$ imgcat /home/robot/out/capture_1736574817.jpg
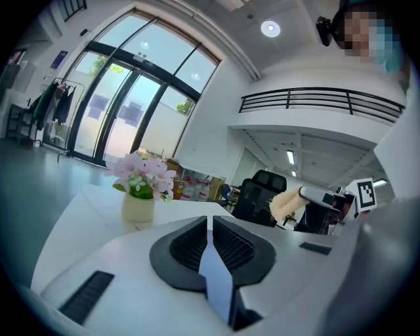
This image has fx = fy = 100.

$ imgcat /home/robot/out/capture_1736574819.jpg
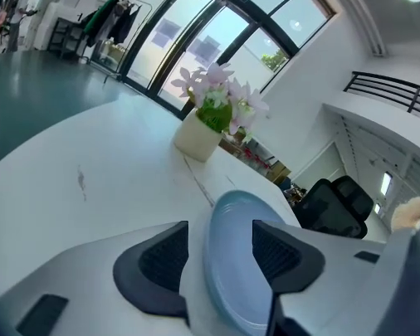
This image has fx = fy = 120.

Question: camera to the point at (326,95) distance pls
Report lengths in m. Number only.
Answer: 1.76

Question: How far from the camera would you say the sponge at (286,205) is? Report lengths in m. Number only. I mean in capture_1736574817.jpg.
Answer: 0.17

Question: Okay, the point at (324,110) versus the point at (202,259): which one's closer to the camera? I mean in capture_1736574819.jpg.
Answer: point at (202,259)

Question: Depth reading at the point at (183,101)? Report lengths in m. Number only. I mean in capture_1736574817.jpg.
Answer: 2.28

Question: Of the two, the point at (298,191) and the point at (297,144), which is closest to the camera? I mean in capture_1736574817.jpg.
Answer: point at (298,191)

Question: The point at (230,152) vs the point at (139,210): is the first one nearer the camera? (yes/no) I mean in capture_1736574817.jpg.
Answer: No

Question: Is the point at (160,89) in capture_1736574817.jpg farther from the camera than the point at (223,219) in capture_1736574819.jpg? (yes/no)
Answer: Yes

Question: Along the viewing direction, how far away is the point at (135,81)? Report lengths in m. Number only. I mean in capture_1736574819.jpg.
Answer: 1.96

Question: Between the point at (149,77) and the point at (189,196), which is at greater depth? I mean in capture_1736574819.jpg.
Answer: point at (149,77)

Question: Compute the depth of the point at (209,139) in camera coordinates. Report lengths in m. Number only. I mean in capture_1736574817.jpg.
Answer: 2.71

